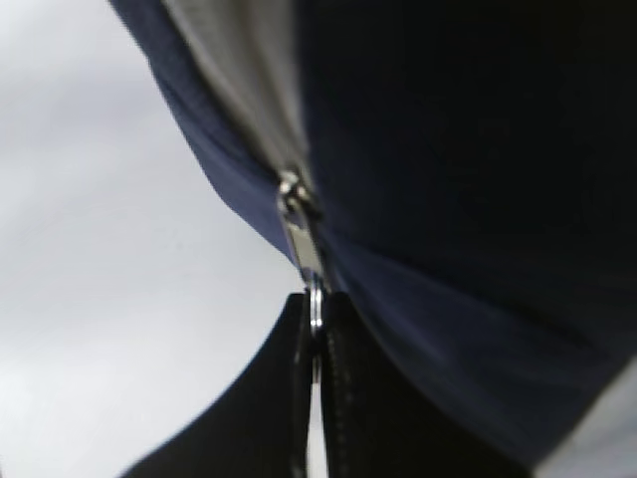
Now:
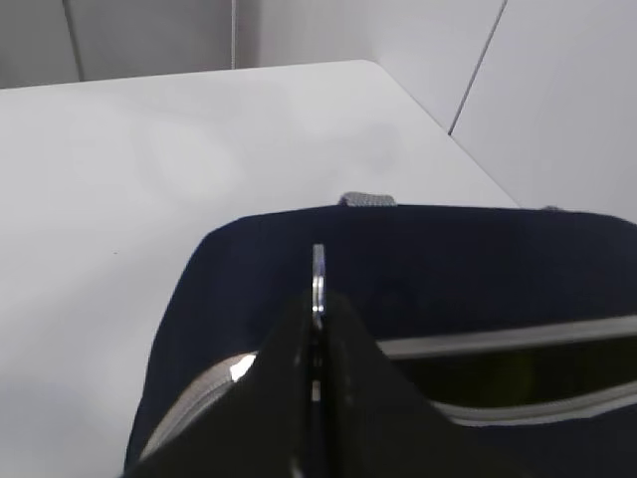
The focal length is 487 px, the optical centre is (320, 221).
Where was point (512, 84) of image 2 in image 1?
out of view
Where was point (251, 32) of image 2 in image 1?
out of view
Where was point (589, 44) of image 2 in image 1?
out of view
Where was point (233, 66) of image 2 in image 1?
out of view
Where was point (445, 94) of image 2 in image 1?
out of view
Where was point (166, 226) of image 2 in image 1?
out of view
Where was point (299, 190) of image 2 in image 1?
out of view
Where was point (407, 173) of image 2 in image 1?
out of view
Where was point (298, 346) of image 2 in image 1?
on the gripper
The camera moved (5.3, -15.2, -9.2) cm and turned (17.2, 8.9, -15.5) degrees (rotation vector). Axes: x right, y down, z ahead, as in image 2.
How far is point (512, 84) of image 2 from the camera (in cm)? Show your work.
Same point in image 1: out of view, so can't triangulate
Estimated depth ≈ 53.1 cm
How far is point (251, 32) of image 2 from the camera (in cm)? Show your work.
Same point in image 1: out of view, so can't triangulate
Estimated depth ≈ 113.6 cm
